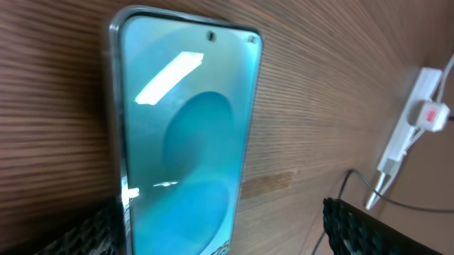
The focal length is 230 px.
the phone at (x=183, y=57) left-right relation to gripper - Left.
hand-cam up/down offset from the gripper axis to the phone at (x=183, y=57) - Up by 6 cm.
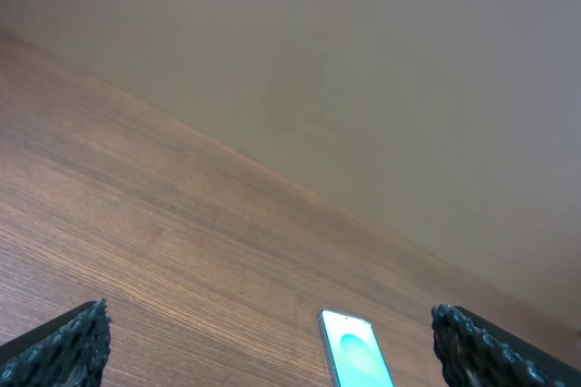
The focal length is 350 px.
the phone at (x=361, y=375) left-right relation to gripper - Right.
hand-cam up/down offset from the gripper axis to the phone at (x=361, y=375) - Down by 23 cm.
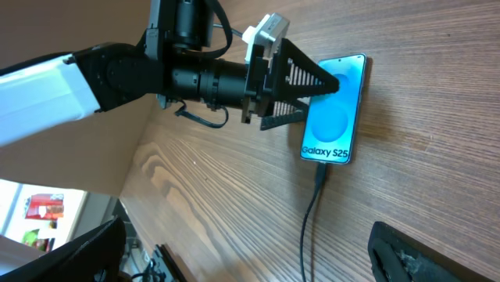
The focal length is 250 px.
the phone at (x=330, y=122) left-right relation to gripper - Right.
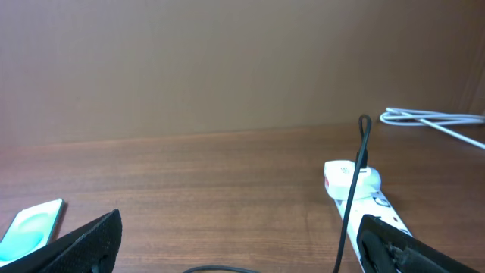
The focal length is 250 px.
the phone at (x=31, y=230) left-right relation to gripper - Left.
